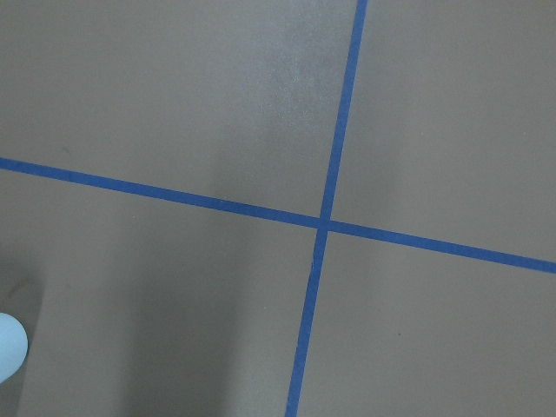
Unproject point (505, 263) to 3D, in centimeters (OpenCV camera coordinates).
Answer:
(21.2, 5.3, 37.3)

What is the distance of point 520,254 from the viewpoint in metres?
0.38

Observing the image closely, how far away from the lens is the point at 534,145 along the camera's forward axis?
1.279ft

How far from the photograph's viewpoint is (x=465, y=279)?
1.212 ft

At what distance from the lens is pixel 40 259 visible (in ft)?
1.16

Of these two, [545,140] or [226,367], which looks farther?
[545,140]

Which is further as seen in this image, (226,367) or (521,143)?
(521,143)

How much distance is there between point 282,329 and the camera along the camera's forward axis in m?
0.36

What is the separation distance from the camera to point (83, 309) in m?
0.35

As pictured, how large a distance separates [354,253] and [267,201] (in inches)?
3.69

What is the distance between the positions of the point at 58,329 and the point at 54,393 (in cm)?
5.3

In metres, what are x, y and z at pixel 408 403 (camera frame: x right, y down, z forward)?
(0.115, 0.173, 0.352)

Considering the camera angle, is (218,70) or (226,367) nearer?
(226,367)

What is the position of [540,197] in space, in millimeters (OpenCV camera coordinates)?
(252, -9, 383)

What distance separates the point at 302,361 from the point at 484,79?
0.32m

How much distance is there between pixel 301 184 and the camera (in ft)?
1.23

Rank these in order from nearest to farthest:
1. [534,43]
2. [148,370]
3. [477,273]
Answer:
[148,370] < [477,273] < [534,43]

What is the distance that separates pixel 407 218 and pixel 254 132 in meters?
0.16

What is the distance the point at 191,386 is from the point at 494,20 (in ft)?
1.50

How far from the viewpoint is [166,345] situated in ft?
1.15

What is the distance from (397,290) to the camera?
1.198 feet

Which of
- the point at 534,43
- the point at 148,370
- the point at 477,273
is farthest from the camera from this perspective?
the point at 534,43

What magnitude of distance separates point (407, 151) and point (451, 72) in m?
0.09
